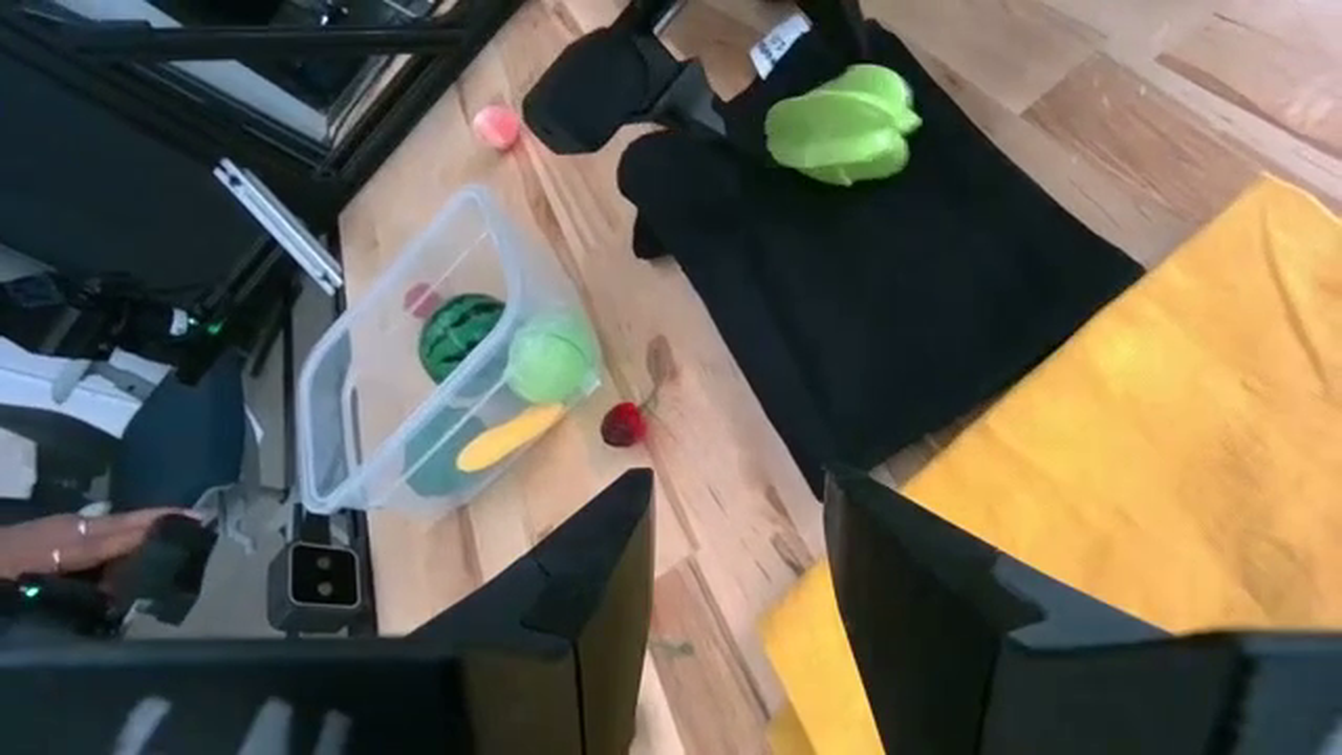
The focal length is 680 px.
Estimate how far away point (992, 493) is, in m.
0.228
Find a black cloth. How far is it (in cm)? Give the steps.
Position in the image: (896, 290)
Opposite edges: (723, 337), (987, 140)
Size in pixels = √((987 - 723)² + (337 - 140)²) = 329 px
Actual size ≈ 14.0 cm
Depth = focal length · actual size / size in pixels = 680 · 14.0 / 329 = 28.9 cm
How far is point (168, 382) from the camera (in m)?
1.760
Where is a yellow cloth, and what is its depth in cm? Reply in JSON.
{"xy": [1143, 472], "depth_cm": 20.9}
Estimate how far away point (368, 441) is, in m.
0.406
